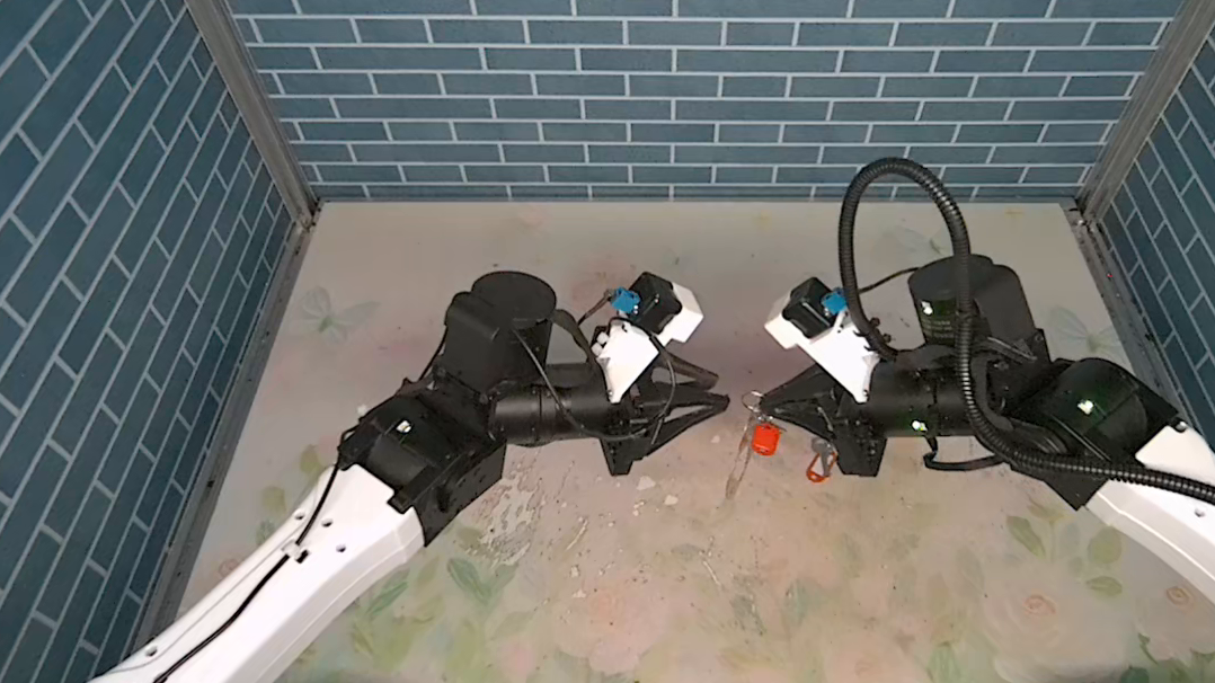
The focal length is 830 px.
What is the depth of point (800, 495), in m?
0.943
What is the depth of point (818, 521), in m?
0.924
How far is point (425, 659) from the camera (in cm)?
83.0
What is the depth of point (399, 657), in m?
0.834
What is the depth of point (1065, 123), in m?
1.165
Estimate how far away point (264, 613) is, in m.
0.443
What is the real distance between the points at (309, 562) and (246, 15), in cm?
80.9
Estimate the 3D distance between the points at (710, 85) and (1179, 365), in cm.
71.4
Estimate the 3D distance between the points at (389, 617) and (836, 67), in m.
0.841
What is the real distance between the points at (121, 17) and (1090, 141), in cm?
122.1
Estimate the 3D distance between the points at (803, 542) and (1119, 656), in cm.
33.0
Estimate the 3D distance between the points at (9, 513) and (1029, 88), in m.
1.215
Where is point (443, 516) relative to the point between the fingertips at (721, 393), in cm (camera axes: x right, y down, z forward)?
-18.7, 5.9, -13.6
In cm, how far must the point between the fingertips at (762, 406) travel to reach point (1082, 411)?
26.1
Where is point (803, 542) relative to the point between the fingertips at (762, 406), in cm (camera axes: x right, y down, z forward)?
6.9, 18.4, 21.6
